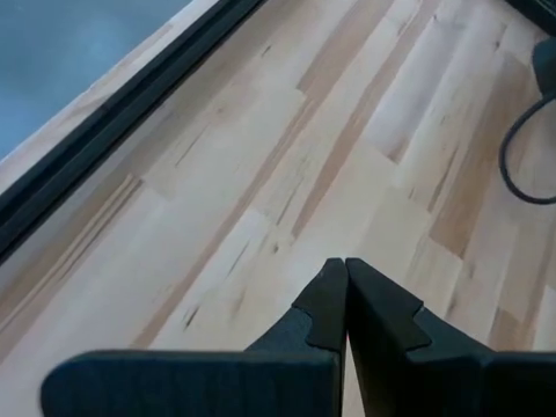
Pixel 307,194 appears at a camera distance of 29.6 centimetres.
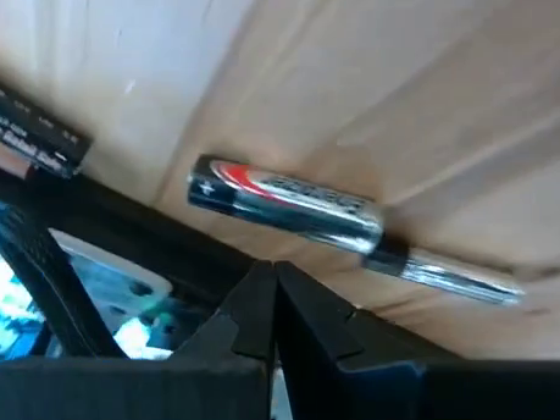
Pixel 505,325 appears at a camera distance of 15.4 centimetres.
